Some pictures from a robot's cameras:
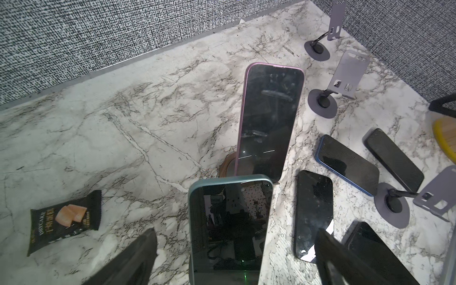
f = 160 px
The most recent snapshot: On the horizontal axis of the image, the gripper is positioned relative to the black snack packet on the right.
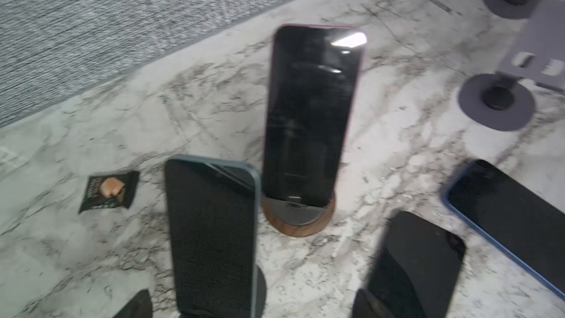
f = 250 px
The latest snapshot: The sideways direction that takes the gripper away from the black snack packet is right.
